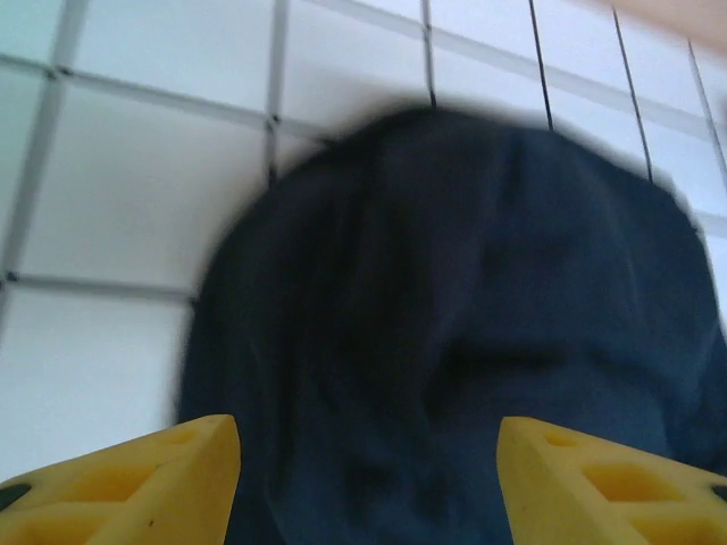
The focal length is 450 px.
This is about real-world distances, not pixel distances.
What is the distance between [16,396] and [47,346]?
0.02 meters

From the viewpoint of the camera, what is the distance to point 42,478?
0.217 ft

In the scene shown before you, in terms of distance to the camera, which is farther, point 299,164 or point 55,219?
point 299,164

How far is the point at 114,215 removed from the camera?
0.20 metres

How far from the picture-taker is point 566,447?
0.247 ft

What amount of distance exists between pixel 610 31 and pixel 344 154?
311 millimetres

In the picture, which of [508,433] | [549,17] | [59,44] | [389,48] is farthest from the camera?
[549,17]

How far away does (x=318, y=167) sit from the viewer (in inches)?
9.23

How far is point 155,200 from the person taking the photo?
20.4 cm

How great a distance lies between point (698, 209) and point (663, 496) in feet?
1.27

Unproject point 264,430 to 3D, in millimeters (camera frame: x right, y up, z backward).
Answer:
(-40, -64, -183)

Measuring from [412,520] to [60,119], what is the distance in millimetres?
231

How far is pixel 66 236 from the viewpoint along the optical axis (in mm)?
186

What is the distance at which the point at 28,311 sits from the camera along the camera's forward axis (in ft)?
0.57

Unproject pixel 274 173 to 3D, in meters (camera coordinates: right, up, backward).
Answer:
(-0.045, 0.052, -0.230)

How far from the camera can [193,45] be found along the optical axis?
0.769 ft

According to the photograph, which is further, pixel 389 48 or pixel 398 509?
pixel 389 48

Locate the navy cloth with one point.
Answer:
[454,319]
